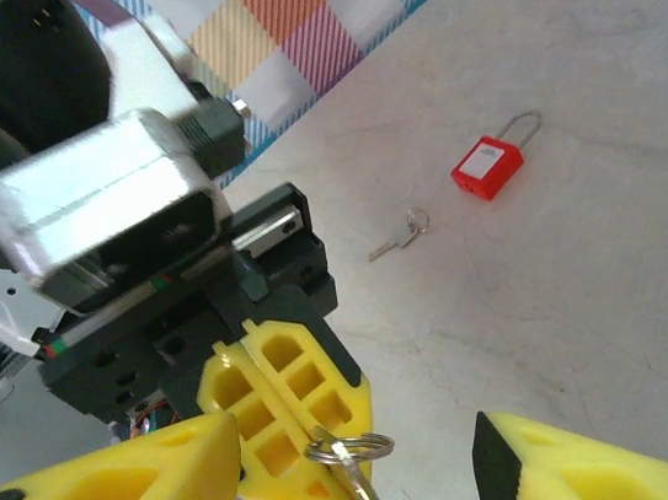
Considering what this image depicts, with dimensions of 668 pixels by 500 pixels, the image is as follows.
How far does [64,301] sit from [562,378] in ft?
0.886

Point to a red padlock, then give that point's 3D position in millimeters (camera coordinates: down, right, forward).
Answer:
(491, 164), at (-69, 126, 384)

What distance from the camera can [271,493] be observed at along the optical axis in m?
0.133

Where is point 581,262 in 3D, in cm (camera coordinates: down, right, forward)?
(0.8, 16.5, 31.5)

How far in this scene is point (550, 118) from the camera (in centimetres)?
39.9

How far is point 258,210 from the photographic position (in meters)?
0.173

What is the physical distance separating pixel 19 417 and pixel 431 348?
64.1 cm

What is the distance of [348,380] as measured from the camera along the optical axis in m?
0.147

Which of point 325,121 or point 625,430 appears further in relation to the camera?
point 325,121

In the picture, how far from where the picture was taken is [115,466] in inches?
2.82

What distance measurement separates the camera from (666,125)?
0.331 meters

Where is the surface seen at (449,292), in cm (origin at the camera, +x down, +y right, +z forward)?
(3.3, 8.8, 36.6)

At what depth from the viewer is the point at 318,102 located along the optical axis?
66.8 cm

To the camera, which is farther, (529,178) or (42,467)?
(42,467)

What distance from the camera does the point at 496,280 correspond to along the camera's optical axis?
347 millimetres

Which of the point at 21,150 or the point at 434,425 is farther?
the point at 434,425

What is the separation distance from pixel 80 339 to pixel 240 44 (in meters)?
0.583

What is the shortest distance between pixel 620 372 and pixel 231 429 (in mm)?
256
